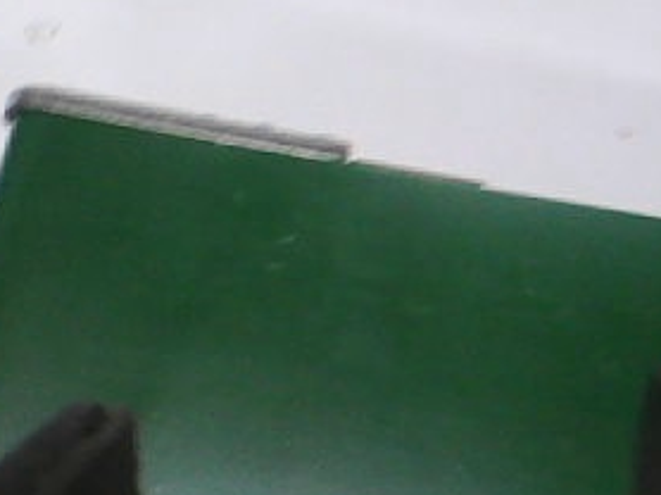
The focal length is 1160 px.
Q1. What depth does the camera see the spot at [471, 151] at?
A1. Roughly 0.348 m.

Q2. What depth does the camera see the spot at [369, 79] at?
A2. Roughly 0.354 m.

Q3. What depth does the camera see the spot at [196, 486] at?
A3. Roughly 0.247 m.

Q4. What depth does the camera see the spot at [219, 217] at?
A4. Roughly 0.264 m.

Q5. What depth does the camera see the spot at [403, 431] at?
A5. Roughly 0.253 m.

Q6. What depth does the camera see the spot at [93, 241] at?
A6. Roughly 0.261 m.

